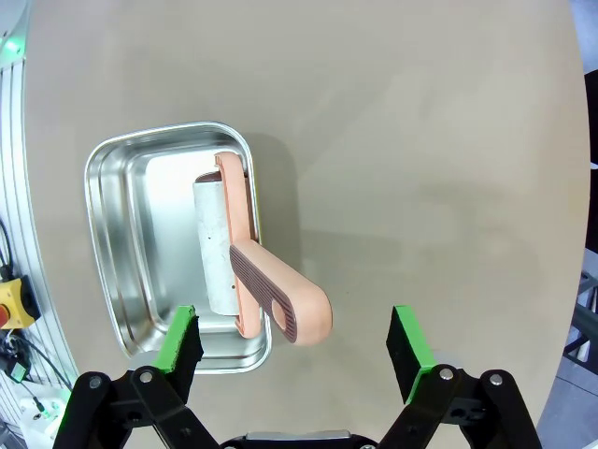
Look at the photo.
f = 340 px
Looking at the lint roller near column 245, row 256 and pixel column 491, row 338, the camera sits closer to the lint roller near column 245, row 256.
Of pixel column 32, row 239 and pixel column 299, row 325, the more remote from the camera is pixel column 32, row 239.
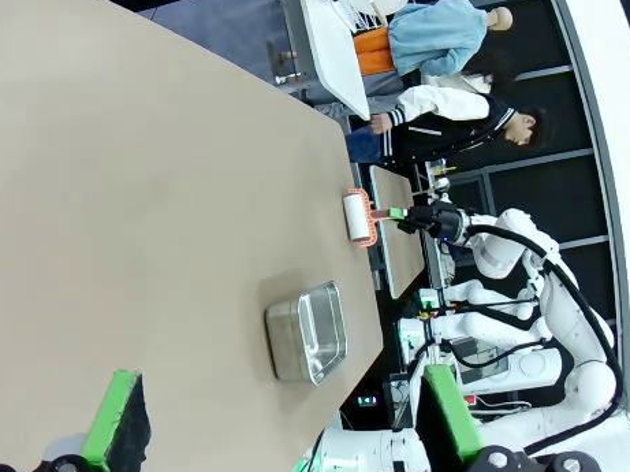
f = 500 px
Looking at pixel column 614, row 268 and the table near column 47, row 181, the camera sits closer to the table near column 47, row 181.
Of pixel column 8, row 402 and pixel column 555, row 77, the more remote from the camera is pixel column 555, row 77.
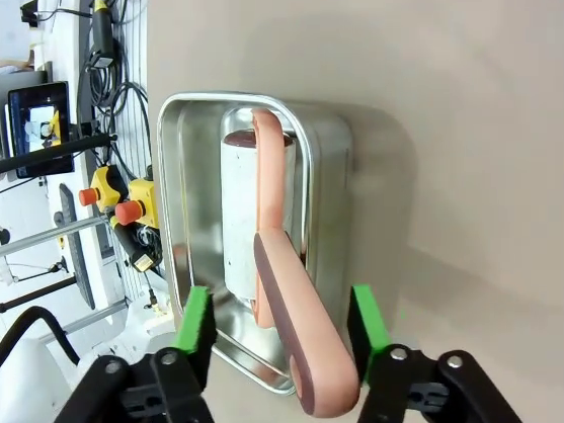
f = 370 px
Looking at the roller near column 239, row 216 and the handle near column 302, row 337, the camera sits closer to the handle.
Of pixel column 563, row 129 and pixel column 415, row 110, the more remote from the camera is pixel column 415, row 110.
